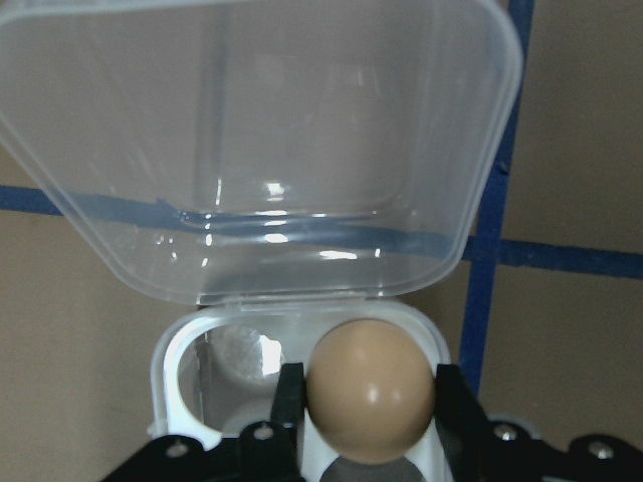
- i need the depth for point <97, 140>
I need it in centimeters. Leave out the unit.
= 18.6
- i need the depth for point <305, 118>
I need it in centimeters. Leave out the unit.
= 18.0
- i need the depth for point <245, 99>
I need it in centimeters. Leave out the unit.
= 18.0
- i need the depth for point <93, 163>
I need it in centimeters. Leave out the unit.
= 18.7
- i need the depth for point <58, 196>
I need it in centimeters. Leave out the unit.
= 19.0
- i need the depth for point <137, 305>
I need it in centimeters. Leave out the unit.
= 19.3
